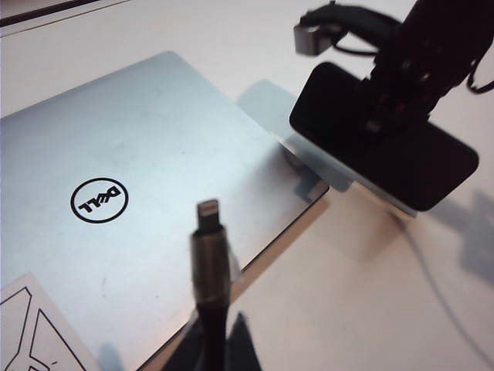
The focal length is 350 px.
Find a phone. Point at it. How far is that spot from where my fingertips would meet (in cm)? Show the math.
Where the fingertips would meet: at (219, 327), depth ≈ 9.5 cm
Phone: at (382, 148), depth ≈ 31.3 cm
Ahead = object depth - fingertip depth = 31.3 - 9.5 = 21.8 cm
Right of the fingertips ≈ 12.4 cm
Down from the fingertips ≈ -7.2 cm
Distance = √(ahead² + right² + down²) = √(21.8² + 12.4² + (-7.2)²) = 26.1 cm
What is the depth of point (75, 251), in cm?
24.3
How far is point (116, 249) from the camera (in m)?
0.250
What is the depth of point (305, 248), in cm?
30.2
